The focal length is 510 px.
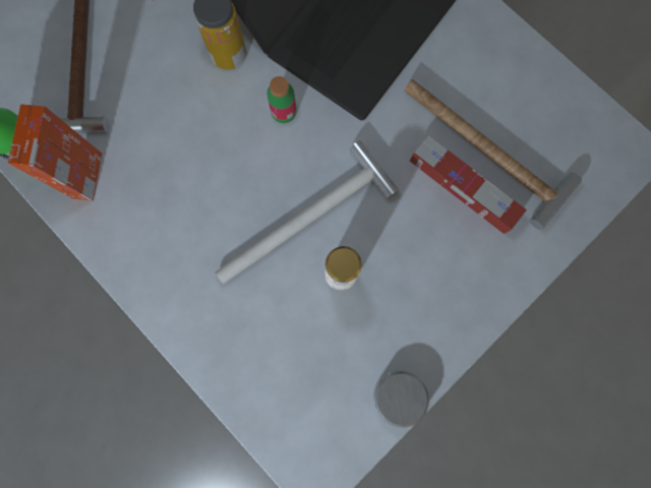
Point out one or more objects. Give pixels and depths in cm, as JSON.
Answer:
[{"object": "box", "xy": [54, 153], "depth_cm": 75.1}, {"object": "hammer", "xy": [315, 210], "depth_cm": 85.7}, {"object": "can", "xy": [401, 399], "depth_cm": 79.4}, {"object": "jar", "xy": [221, 33], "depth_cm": 81.5}]

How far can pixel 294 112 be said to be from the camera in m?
0.895

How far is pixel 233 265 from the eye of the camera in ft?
2.758

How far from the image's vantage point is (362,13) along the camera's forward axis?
937 millimetres

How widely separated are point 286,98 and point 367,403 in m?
0.514

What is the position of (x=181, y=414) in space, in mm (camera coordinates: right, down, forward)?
(-406, 481, 1441)

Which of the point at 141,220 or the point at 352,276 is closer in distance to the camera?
the point at 352,276

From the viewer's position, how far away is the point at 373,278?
863 millimetres

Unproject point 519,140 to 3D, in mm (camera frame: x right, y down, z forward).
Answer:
(344, -183, 907)

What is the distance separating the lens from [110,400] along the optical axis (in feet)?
4.751

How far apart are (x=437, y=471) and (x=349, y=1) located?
1207 mm

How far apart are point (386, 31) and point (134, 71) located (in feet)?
1.522

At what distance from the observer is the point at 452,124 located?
0.891 metres

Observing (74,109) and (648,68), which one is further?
(648,68)

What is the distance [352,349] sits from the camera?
84.2cm

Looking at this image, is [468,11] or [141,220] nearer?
[141,220]

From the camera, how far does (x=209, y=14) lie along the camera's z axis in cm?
79.5

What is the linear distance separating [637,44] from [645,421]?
1.168 meters
